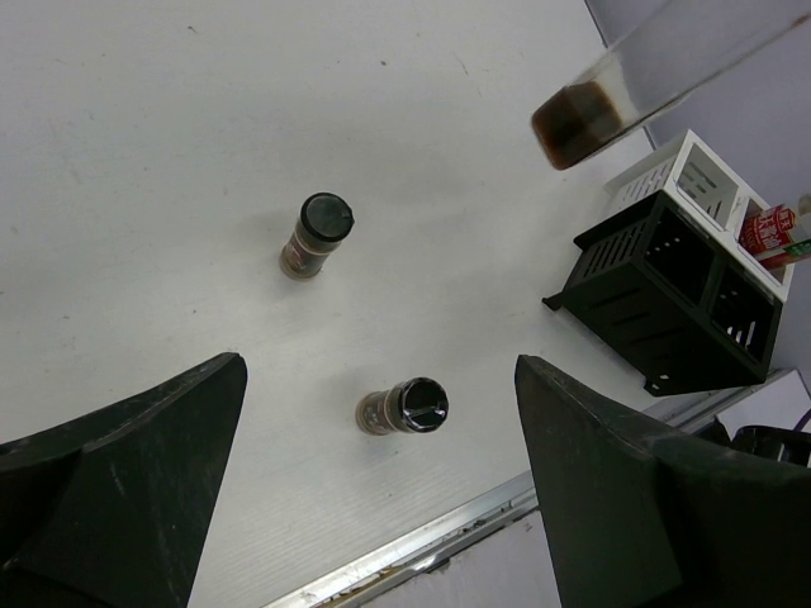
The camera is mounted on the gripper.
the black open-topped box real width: 15.1 cm
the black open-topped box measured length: 23.0 cm
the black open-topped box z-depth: 46.1 cm
